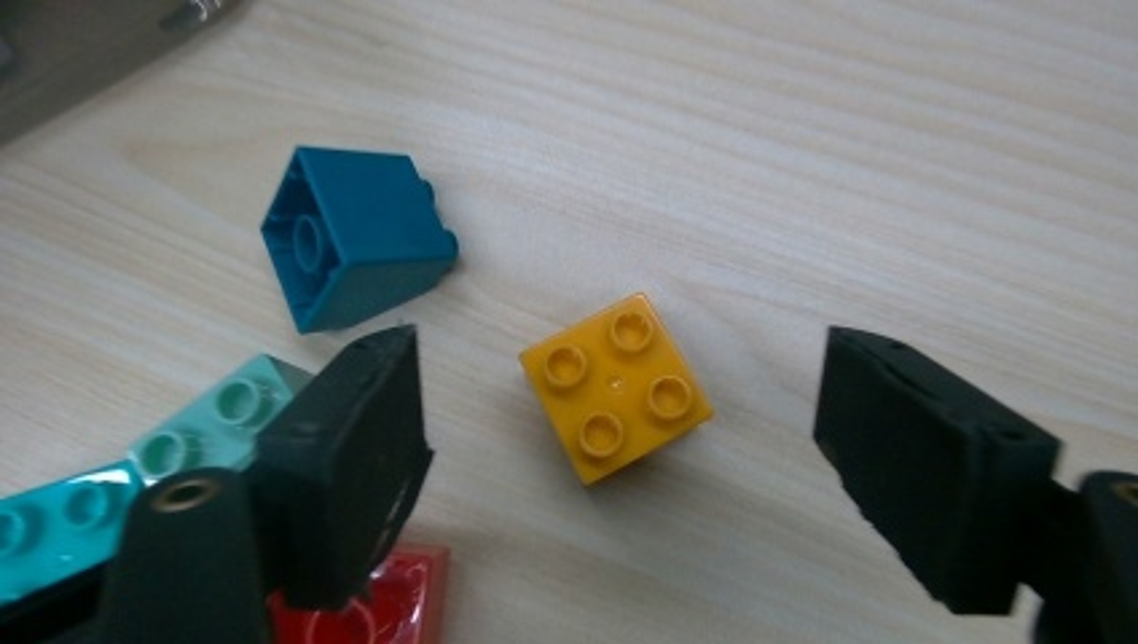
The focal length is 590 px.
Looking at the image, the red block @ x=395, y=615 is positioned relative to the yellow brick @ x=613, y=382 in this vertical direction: down.
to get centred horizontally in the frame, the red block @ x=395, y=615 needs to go right.
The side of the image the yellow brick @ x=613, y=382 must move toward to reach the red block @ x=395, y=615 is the left.
